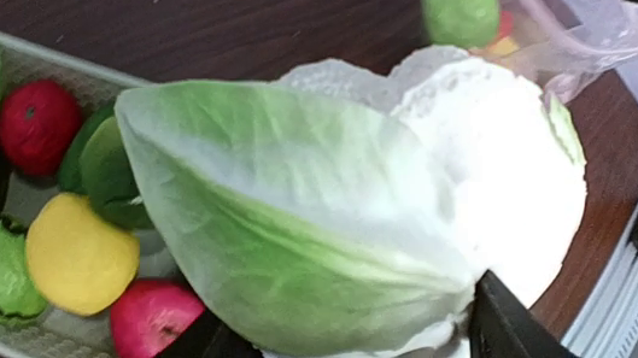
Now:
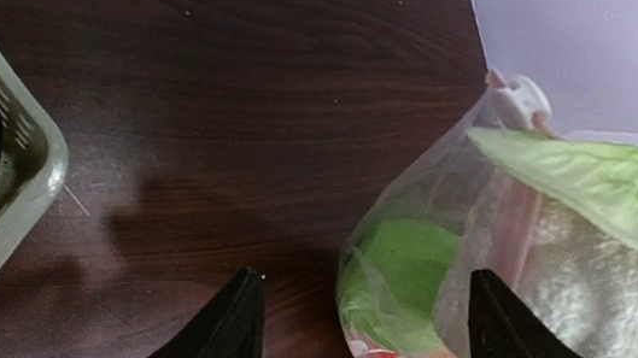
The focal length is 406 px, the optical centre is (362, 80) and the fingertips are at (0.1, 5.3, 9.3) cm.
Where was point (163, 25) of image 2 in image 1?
[290, 48]
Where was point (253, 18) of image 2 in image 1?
[336, 11]
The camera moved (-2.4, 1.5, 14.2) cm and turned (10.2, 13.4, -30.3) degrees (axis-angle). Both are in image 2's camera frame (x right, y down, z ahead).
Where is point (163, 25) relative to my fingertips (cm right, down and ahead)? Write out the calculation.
Same point in image 1: (290, 48)
Lens distortion: too large to triangulate
Depth by eye ≈ 24.9 cm
Right of the camera ≈ -13.4 cm
Down from the camera ≈ -3.7 cm
Offset = (right, down, depth) - fingertips = (-13.4, -3.7, 24.9) - (0.1, 5.3, 9.3) = (-13.5, -9.0, 15.6) cm
Between the fingers? no
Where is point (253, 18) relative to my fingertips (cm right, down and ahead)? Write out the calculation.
Same point in image 1: (336, 11)
Lens distortion: small
Without the rotation = (336, 11) rotated by (-10.2, -13.4, 30.3) degrees = (264, 51)
Parallax in y = 51 - 18 = 33 px
Pixels from centre = 51 - 80 = -29 px
Depth = (focal length · move down - pixels from centre · move ahead) / parallax = (406 · 1.5 - (-29) · 14.2) / 33 = (609 - (-411.8)) / 33 = 1020.8 / 33 = 30.9 cm
Right of the camera ≈ -8.5 cm
Down from the camera ≈ -4.9 cm
Offset = (right, down, depth) - fingertips = (-8.5, -4.9, 30.9) - (0.1, 5.3, 9.3) = (-8.6, -10.2, 21.6) cm
Between the fingers? no
